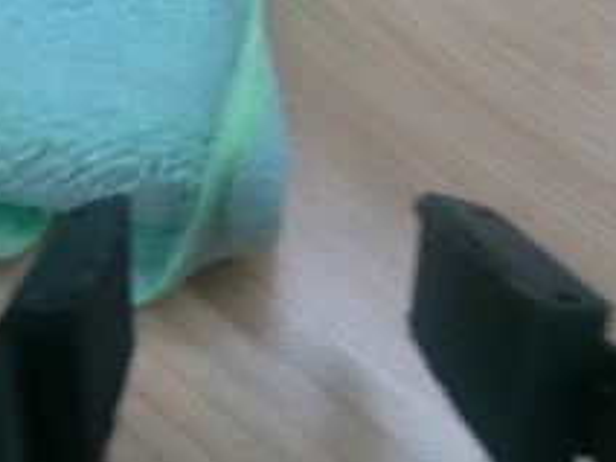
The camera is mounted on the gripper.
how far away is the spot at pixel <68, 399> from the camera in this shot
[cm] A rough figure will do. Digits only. 7
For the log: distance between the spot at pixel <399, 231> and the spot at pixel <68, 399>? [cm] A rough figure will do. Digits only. 11
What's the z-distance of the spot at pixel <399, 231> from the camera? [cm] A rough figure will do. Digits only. 17
